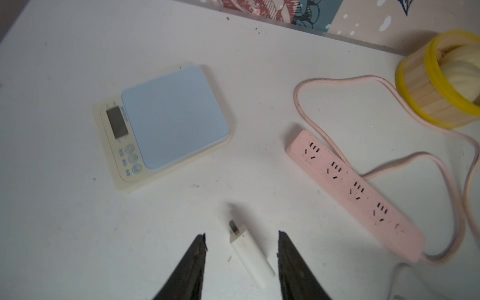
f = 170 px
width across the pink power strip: 1.9 inches
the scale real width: 5.2 inches
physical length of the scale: 7.4 inches
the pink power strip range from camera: 9.6 inches
